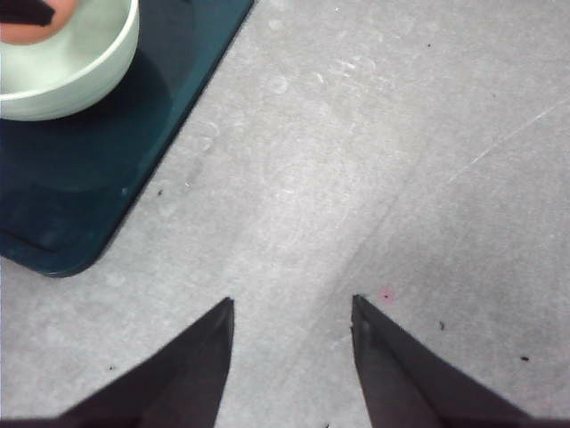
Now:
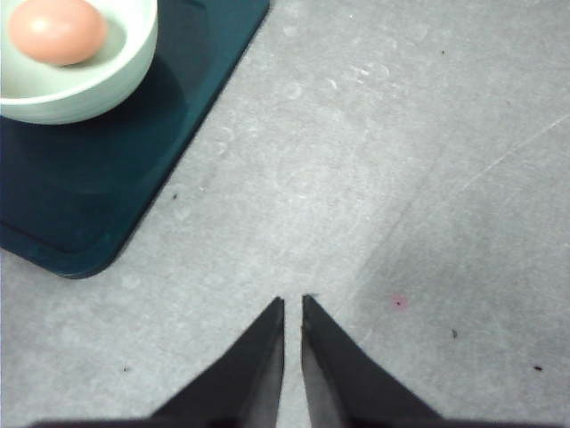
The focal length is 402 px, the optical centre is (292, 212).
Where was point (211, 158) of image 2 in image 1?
[196, 153]
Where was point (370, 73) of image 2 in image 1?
[356, 66]
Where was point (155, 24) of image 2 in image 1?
[136, 17]
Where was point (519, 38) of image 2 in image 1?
[505, 31]
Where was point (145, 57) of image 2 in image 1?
[127, 50]
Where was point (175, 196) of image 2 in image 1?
[160, 192]
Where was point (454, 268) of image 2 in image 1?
[441, 261]
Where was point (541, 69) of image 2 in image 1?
[526, 61]
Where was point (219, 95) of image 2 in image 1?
[204, 90]
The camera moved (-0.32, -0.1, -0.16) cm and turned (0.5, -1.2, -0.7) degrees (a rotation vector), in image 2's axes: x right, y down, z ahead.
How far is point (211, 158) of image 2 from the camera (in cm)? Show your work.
In image 1: (196, 153)
Lens distortion: small
Without the rotation = (196, 153) rotated by (-0.5, 1.2, 0.7) degrees = (206, 156)
Shift in x = 206 - 211 = -5 px, too small to triangulate
Depth by eye ~ 27.6 cm
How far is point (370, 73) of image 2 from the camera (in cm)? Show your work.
In image 1: (356, 66)
Lens distortion: small
Without the rotation = (356, 66) rotated by (-0.5, 1.2, 0.7) degrees = (366, 70)
Shift in x = 366 - 370 = -4 px, too small to triangulate
Depth by eye ~ 31.3 cm
